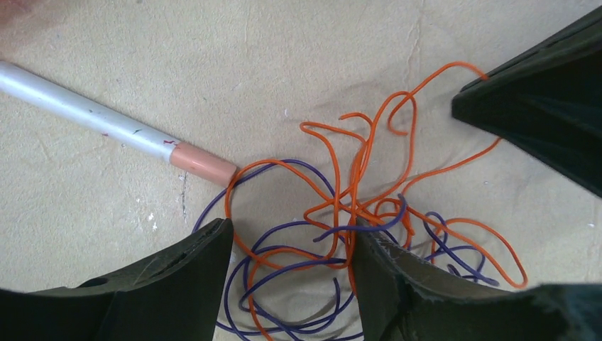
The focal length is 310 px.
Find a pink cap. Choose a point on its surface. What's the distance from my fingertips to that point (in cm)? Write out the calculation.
Where the fingertips would meet: at (289, 225), depth ≈ 14.8 cm
Pink cap: at (191, 159), depth ≈ 14.7 cm
Forward = object depth − fingertip depth = 14.7 − 14.8 = -0.1 cm
Right of the fingertips ≈ -4.8 cm
Down from the fingertips ≈ -3.2 cm
Total distance = √(forward² + right² + down²) = √((-0.1)² + (-4.8)² + (-3.2)²) = 5.8 cm
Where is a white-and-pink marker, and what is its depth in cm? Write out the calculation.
Location: (28, 87)
Edge pixels: (108, 136), (119, 112)
Size in the image = √((119 − 108)² + (136 − 112)²) = 26 px
Actual size ≈ 1.2 cm
Depth = focal length × actual size / size in the image = 310 × 1.2 / 26 = 14.3 cm
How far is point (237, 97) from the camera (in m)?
0.159
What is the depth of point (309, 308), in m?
0.168
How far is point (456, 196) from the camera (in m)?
0.178
